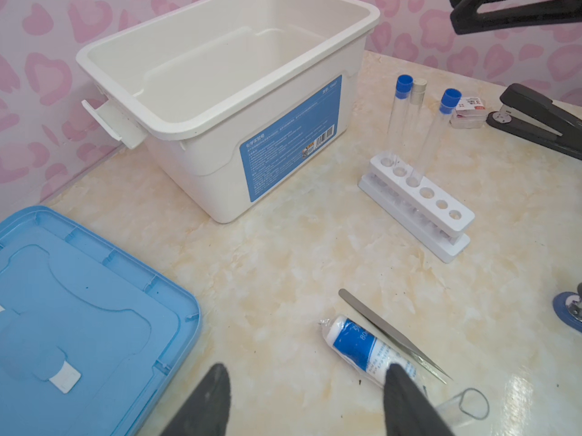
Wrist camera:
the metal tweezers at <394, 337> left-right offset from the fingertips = Right: 9.7 centimeters.
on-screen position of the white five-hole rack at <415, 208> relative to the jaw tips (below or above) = Above.
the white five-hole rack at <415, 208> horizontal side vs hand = Right.
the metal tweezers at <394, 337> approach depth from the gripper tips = 16.2 centimeters.
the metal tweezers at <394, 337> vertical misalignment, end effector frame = Down: 16.7 centimeters.
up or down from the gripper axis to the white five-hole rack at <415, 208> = Down.
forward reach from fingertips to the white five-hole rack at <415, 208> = 27.3 centimeters.
